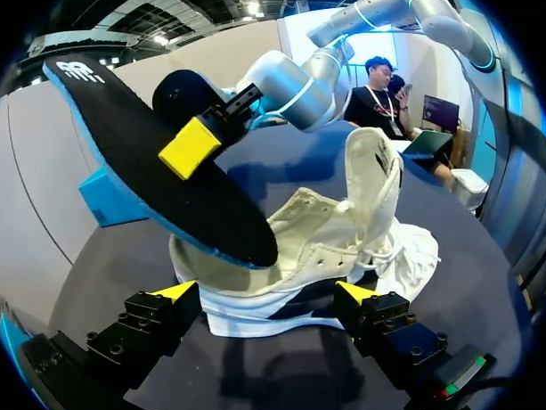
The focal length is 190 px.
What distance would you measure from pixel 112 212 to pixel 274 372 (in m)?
0.484

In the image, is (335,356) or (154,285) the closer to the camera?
(335,356)

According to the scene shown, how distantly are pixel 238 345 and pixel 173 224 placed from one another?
0.162 m

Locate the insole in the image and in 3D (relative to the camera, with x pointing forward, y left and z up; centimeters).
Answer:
[155,165], at (8.0, 5.8, 2.0)

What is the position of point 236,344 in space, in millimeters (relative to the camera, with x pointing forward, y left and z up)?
(155, 37, -145)

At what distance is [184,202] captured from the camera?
3.31 inches

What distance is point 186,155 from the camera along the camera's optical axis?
96mm

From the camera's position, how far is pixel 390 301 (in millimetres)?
62

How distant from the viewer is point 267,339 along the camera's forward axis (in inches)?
6.25

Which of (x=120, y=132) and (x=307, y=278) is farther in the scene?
(x=307, y=278)

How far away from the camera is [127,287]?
216 mm

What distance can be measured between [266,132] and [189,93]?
709mm

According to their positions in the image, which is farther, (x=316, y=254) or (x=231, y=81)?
(x=231, y=81)

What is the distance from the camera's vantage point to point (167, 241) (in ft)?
0.978

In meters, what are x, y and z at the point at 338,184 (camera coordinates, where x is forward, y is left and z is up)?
(0.384, -0.138, 0.043)

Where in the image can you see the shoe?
(341, 236)

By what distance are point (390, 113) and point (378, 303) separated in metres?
1.487

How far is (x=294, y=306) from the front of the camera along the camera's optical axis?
0.415 ft

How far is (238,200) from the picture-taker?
140 millimetres
